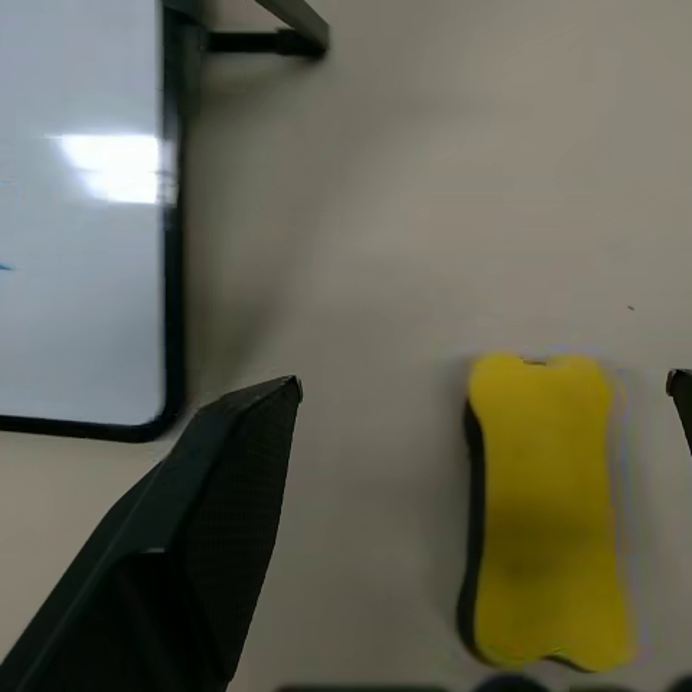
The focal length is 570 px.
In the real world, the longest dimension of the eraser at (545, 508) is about 0.07 m.
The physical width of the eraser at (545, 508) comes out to 0.04 m.
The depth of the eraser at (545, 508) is 0.14 m.
